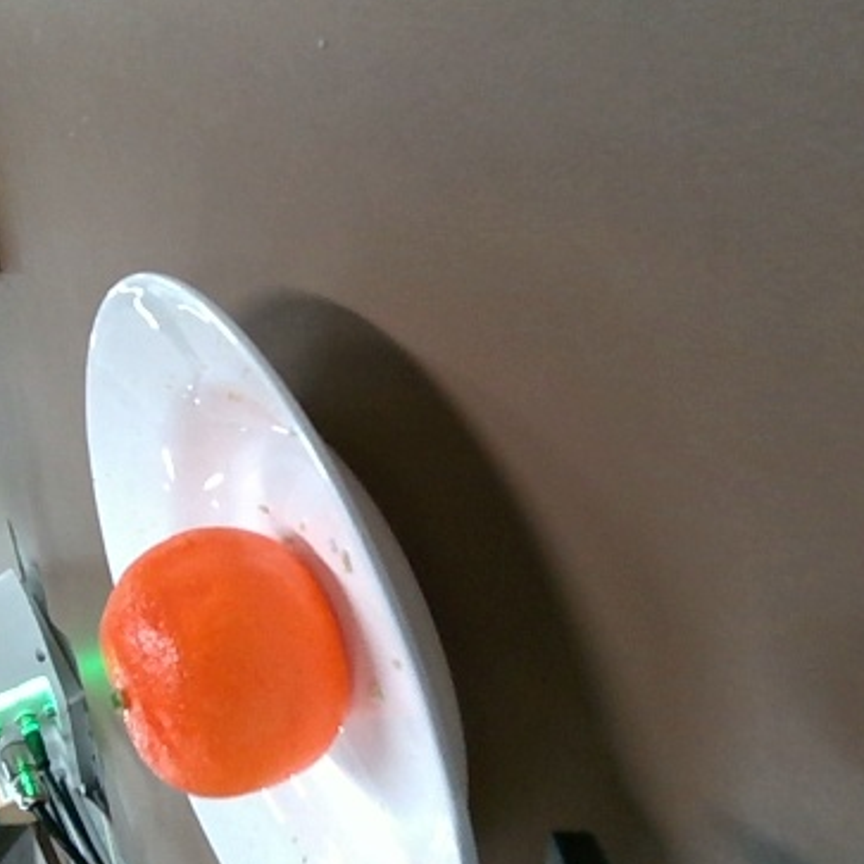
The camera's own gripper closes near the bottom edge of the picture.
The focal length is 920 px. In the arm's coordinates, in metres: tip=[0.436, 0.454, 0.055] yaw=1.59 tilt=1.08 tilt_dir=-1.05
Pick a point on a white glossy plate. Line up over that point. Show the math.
White glossy plate: at (348, 862)
Spot straight below the gripper: (537, 732)
Gap right in the picture ≈ -0.053 m
Gap up in the picture ≈ -0.088 m
Picture right, in the arm's axes = (cos(yaw), sin(yaw)) = (cos(1.59), sin(1.59)) = (-0.019, 1.000)
Picture up, in the arm's axes = (-sin(yaw), cos(yaw)) = (-1.000, -0.019)
Move = gap right × picture right + gap up × picture up = -0.053 × (-0.019, 1.000) + (-0.088) × (-1.000, -0.019) = (0.089, -0.051) m
Target = tip + move = (0.436, 0.454) + (0.089, -0.051) = (0.525, 0.403) m
Distance to move = √(0.089² + (-0.051)²) = 0.103 m
Lined up before the move (within 0.02 m)? 0.103 ≥ 0.02, so no
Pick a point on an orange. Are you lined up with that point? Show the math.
Orange: at (222, 648)
Spot straight below the gripper: (537, 732)
Gap right in the picture ≈ -0.063 m
Gap up in the picture ≈ -0.003 m
Picture right, in the arm's axes = (cos(yaw), sin(yaw)) = (cos(1.59), sin(1.59)) = (-0.019, 1.000)
Picture up, in the arm's axes = (-sin(yaw), cos(yaw)) = (-1.000, -0.019)
Move = gap right × picture right + gap up × picture up = -0.063 × (-0.019, 1.000) + (-0.003) × (-1.000, -0.019) = (0.004, -0.063) m
Target = tip + move = (0.436, 0.454) + (0.004, -0.063) = (0.440, 0.391) m
Distance to move = √(0.004² + (-0.063)²) = 0.063 m
Lined up (within 0.02 m)? 0.063 ≥ 0.02, so no
